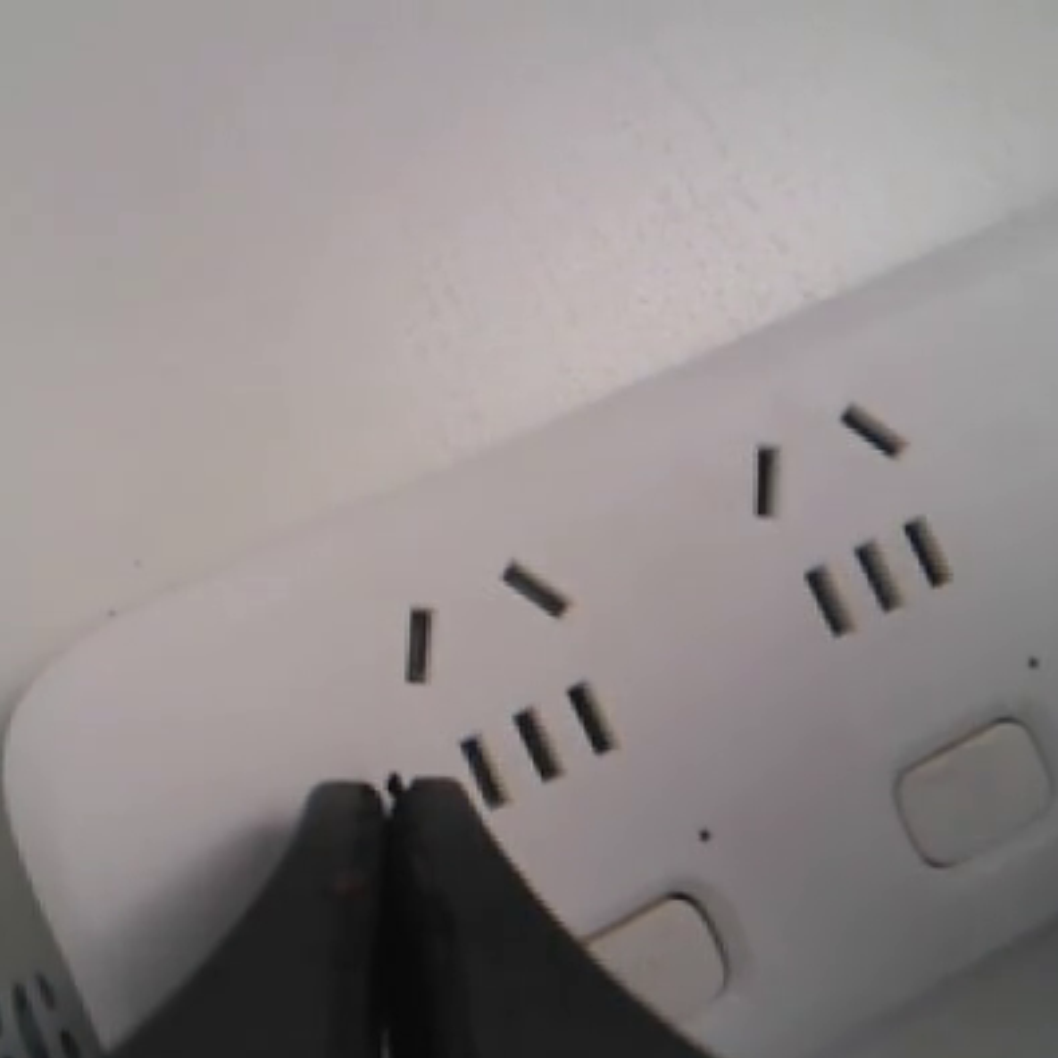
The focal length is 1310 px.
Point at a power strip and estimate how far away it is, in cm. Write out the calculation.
Pixel: (807, 657)
Opposite edges: (589, 410), (859, 1025)
Apparent span = sqrt((859 - 589)^2 + (1025 - 410)^2) = 672 px
Physical span ≈ 7.0 cm
Depth = focal length * physical span / apparent span = 1310 * 7.0 / 672 = 13.6 cm
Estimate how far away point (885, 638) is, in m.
0.143
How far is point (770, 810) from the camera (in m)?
0.138
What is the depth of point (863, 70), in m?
0.180
